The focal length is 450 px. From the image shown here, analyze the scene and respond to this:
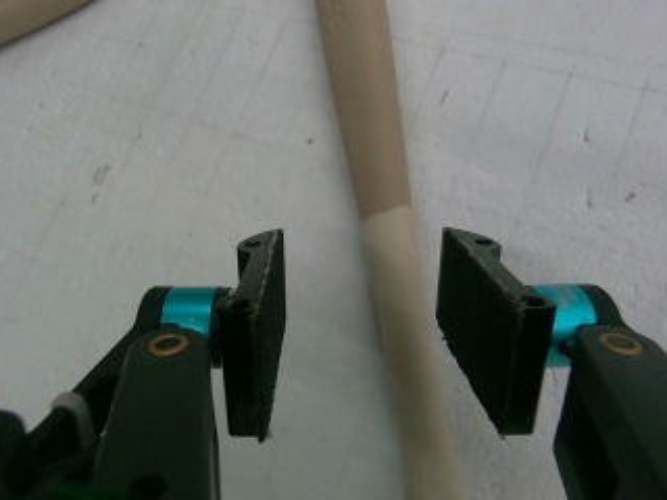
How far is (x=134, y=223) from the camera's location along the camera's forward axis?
0.530ft

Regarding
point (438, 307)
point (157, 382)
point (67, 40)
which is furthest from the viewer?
point (67, 40)

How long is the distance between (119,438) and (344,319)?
0.294ft

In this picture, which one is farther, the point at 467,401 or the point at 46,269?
the point at 46,269

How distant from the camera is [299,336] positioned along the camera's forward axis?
139mm

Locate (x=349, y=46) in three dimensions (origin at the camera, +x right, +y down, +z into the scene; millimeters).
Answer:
(5, -65, 145)

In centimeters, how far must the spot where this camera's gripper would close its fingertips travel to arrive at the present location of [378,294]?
2.4

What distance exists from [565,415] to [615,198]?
79mm

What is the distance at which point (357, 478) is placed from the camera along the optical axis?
12.6 cm

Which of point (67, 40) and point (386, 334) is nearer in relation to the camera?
point (386, 334)

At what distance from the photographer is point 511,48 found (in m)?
0.143

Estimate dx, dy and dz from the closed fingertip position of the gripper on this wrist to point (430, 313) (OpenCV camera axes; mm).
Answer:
(23, 12, 19)

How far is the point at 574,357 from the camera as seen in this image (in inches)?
2.77

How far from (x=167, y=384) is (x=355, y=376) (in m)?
0.080

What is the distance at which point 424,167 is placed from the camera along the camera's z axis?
141mm

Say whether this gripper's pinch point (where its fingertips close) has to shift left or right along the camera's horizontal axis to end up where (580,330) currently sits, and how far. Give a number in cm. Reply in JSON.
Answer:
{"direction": "right", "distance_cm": 3.4}

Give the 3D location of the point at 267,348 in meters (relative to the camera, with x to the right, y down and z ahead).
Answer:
(-0.011, 0.017, 0.078)

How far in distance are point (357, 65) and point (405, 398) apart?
0.334ft

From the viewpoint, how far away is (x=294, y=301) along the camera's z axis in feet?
0.464

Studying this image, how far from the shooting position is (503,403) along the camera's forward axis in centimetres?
7.6

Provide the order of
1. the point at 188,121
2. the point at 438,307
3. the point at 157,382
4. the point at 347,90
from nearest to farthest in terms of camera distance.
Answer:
the point at 157,382 < the point at 438,307 < the point at 347,90 < the point at 188,121

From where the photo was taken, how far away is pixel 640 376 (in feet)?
0.203

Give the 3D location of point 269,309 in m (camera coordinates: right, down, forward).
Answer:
(-0.012, 0.011, 0.083)

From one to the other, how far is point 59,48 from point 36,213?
7.5cm

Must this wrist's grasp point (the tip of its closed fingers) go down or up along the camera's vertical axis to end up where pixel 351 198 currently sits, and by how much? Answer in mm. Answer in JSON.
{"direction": "up", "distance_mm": 22}
